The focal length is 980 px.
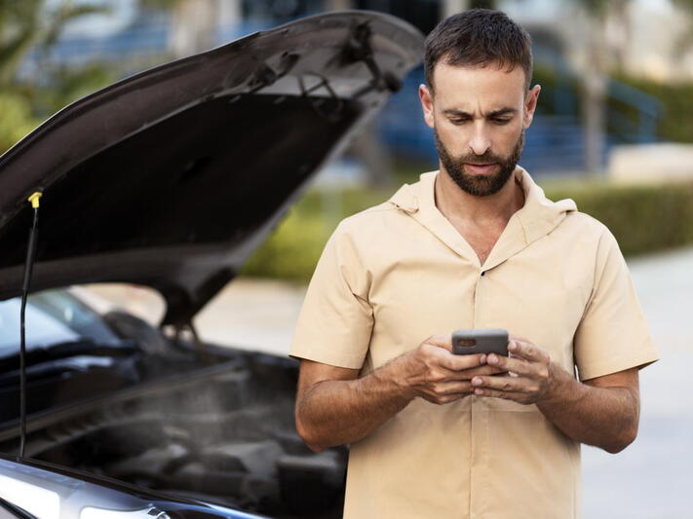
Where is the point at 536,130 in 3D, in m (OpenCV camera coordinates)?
(4.13, -2.79, 21.36)

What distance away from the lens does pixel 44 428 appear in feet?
9.09

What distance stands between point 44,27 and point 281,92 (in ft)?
23.7

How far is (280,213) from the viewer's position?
324 cm

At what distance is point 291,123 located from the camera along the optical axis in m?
2.90

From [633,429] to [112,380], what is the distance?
1935 mm

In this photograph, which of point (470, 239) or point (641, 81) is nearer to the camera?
point (470, 239)

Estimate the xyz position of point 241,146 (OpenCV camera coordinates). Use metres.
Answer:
(-0.31, -0.33, 2.89)

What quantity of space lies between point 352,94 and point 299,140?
250 mm

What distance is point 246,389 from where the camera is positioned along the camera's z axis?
3320 millimetres

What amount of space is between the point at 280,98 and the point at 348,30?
300 mm

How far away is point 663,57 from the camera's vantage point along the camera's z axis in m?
35.9

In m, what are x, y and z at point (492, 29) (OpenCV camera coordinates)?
(0.27, -0.43, 1.83)

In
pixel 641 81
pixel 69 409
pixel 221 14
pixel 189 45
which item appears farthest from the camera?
pixel 641 81

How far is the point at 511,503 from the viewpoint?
1844 mm

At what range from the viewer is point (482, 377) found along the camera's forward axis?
5.37 ft

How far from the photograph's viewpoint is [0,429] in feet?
8.61

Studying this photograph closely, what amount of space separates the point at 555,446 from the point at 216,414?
5.31ft

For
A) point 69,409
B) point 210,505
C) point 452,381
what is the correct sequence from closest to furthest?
point 452,381
point 210,505
point 69,409

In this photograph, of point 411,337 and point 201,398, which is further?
point 201,398

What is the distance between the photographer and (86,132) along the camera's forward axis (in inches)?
82.5

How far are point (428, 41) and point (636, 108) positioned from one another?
24354mm

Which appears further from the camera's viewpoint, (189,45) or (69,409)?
(189,45)
